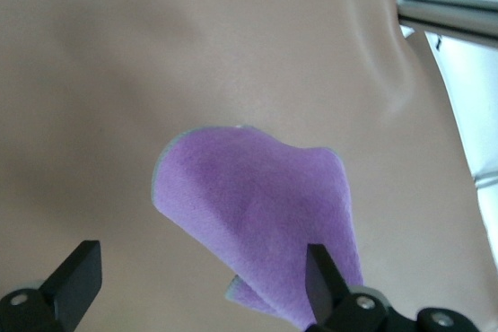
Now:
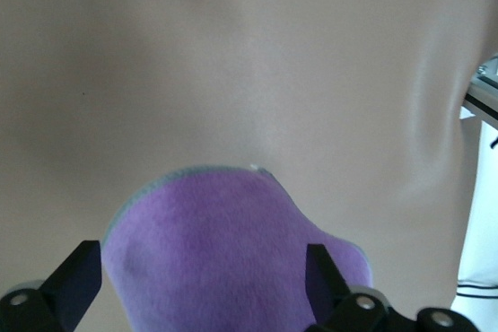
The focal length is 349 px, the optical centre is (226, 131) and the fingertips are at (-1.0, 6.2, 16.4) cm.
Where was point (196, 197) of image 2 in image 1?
[200, 143]
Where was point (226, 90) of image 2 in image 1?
[208, 85]
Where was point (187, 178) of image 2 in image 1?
[189, 135]
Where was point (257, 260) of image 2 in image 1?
[252, 167]
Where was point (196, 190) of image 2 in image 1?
[198, 140]
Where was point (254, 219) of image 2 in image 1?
[244, 149]
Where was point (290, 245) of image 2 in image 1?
[275, 158]
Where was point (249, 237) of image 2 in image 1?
[243, 158]
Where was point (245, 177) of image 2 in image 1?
[231, 129]
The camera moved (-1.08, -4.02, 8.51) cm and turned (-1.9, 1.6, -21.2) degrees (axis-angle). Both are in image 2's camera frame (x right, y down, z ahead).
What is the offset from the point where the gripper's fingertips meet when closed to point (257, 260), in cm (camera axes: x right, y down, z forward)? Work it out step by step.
Same point in image 1: (252, 167)
Lens distortion: small
Without the rotation = (252, 167) rotated by (1.9, -1.6, 21.2) degrees = (230, 161)
Parallax in y = 161 - 260 = -99 px
Pixels from centre = 161 - 131 = 30 px
Depth = (focal length * move down - pixels from centre * move ahead) / parallax = (349 * (-4.02) - 30 * 8.51) / (-99) = (-1402.98 - 255.3) / (-99) = -1658.28 / (-99) = 16.8 cm
Right of the camera = (x - centre x) * depth / focal length = (257 - 226) * 16.8 / 349 = 1.5 cm
Down from the camera = (y - centre y) * depth / focal length = (260 - 131) * 16.8 / 349 = 6.2 cm
From the fingertips = (right, down, depth) - fingertips = (1.5, 6.2, 16.8) - (-1.0, 6.2, 16.4) = (2.5, 0.0, 0.4) cm
Between the fingers? maybe
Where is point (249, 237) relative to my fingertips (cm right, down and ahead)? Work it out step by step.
Same point in image 1: (243, 158)
Lens distortion: small
Without the rotation = (243, 158) rotated by (1.9, -1.6, 21.2) degrees = (225, 149)
Parallax in y = 149 - 237 = -88 px
Pixels from centre = 149 - 131 = 18 px
Depth = (focal length * move down - pixels from centre * move ahead) / parallax = (349 * (-4.02) - 18 * 8.51) / (-88) = (-1402.98 - 153.18) / (-88) = -1556.16 / (-88) = 17.7 cm
Right of the camera = (x - centre x) * depth / focal length = (249 - 226) * 17.7 / 349 = 1.2 cm
Down from the camera = (y - centre y) * depth / focal length = (237 - 131) * 17.7 / 349 = 5.4 cm
From the fingertips = (right, down, depth) - fingertips = (1.2, 5.4, 17.7) - (-1.0, 6.2, 16.4) = (2.2, -0.8, 1.3) cm
Between the fingers? maybe
